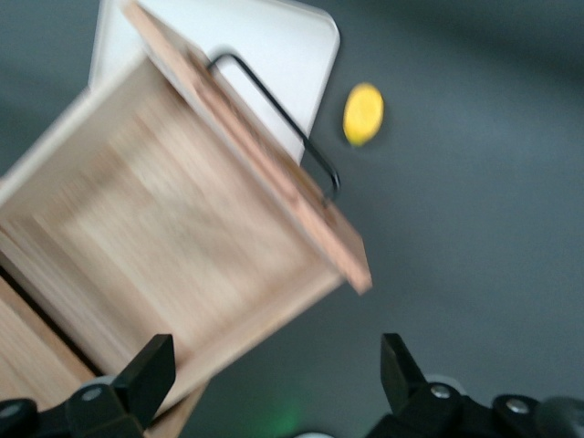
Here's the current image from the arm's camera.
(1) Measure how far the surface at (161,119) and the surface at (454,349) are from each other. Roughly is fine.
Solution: Just about 0.60 metres.
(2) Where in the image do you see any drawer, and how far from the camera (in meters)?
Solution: (183,237), 0.38 metres
